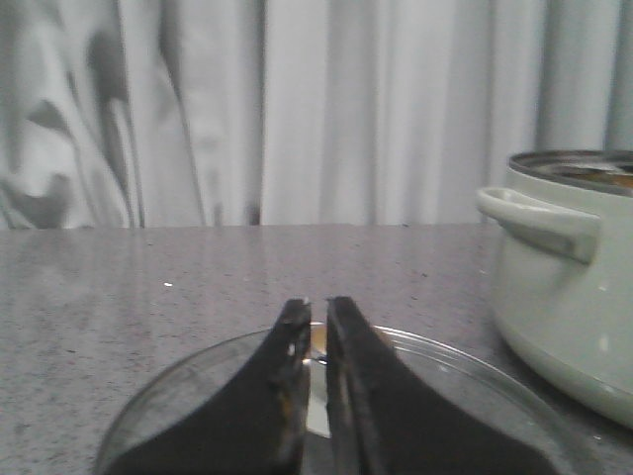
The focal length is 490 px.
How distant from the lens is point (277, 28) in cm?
60.5

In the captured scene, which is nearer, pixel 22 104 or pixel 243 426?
pixel 243 426

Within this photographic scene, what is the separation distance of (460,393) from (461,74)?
466 millimetres

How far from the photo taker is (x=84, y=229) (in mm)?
632

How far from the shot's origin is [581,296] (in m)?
0.26

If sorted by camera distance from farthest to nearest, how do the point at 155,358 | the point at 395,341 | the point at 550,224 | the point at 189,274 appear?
the point at 189,274, the point at 395,341, the point at 155,358, the point at 550,224

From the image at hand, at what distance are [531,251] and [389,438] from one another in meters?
0.25

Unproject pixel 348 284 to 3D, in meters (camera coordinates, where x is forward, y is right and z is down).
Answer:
(0.478, 0.031, 0.066)

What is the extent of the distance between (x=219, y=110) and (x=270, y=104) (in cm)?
6.8

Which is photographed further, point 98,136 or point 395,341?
point 98,136

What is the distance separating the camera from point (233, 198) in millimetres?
665

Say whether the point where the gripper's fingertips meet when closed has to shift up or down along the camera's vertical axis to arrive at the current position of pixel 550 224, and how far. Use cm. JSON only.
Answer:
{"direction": "up", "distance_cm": 3.0}

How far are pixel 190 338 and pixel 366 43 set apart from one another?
17.92 inches

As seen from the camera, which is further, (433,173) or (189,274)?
(433,173)

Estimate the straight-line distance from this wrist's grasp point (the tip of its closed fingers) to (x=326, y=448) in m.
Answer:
0.17

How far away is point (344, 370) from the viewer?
8.1cm

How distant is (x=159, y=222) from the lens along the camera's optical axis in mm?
649

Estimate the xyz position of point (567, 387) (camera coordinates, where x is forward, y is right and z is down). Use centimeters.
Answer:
(27.3, 13.9, 9.4)

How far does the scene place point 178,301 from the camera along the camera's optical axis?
1.406ft

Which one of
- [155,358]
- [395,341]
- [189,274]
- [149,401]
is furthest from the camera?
[189,274]

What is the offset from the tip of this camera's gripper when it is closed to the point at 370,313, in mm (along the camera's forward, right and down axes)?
(298, 46, 48)

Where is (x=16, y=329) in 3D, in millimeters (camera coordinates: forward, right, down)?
(373, -228, 84)

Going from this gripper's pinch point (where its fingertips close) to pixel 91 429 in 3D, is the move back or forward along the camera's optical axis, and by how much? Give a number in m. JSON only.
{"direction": "forward", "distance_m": 0.149}

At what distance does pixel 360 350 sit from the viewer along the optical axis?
0.09 metres

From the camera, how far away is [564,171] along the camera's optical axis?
1.301 feet

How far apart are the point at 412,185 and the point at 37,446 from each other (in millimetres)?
547

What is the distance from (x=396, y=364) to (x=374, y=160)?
62.4 centimetres
